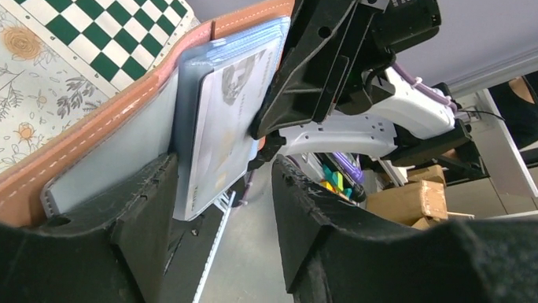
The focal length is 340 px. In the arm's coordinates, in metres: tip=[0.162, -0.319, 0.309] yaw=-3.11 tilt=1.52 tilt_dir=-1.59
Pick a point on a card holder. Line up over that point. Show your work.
Card holder: at (6, 198)
Going straight down, the gripper lands at: (205, 167)
Gap right in the picture: about -0.076 m
Gap up in the picture: about -0.042 m
Picture right, in the arm's axes = (cos(yaw), sin(yaw)) = (cos(-3.11), sin(-3.11)) = (-1.000, -0.032)
Picture up, in the arm's axes = (-sin(yaw), cos(yaw)) = (0.032, -1.000)
Move = gap right * picture right + gap up * picture up = -0.076 * (-1.000, -0.032) + (-0.042) * (0.032, -1.000) = (0.075, 0.044) m
New position = tip + move = (0.162, -0.319) + (0.075, 0.044) = (0.237, -0.275) m
Distance to move = sqrt(0.075^2 + 0.044^2) = 0.087 m
Lined up to begin with (within 0.02 m)? 0.087 >= 0.02, so no
